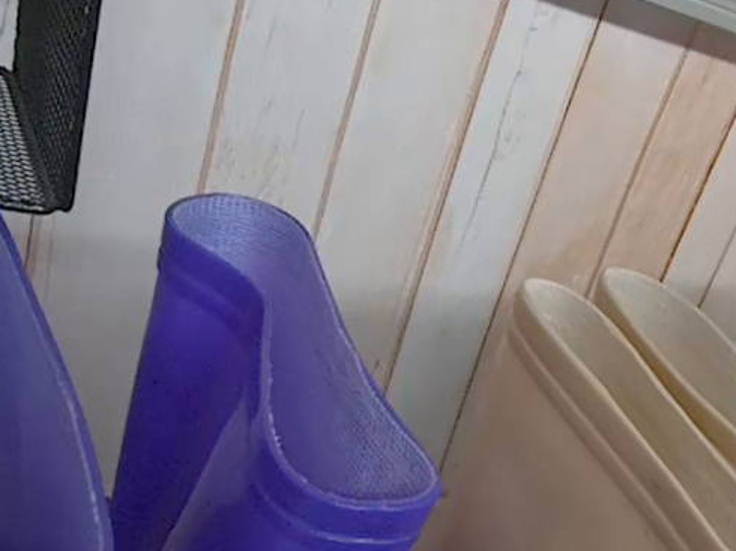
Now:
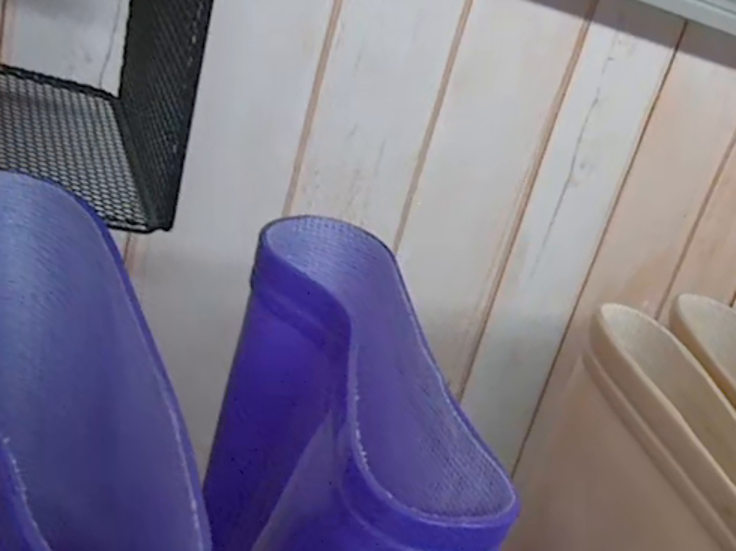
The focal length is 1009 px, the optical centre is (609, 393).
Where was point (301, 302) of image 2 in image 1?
[211, 283]
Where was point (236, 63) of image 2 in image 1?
[141, 36]
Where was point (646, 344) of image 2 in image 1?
[571, 320]
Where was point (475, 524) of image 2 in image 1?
[394, 507]
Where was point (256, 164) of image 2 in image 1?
[164, 140]
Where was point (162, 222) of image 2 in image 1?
[61, 203]
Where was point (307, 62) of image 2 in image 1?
[216, 34]
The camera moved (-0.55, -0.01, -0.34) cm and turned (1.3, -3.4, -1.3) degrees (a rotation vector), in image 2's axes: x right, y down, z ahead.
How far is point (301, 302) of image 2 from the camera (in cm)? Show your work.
Same point in image 1: (211, 283)
Lens distortion: small
With the camera's turn undone = (211, 283) rotated by (-1.3, 3.4, 1.3) degrees = (282, 300)
Parallax in x = 282 − 301 = -19 px
Pixels from centre = 282 − 609 = -327 px
Depth = (focal length × move right − pixels from centre × move ahead) ÷ parallax = (1009 × (-0.55) − (-327) × (-0.34)) ÷ (-19) = (-554.95 − 111.18) ÷ (-19) = -666.13 ÷ (-19) = 35.1 cm
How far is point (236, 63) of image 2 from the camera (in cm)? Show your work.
Same point in image 1: (141, 36)
Lens distortion: small, but non-square pixels can throw off triangulation
Depth by eye ≈ 49.5 cm
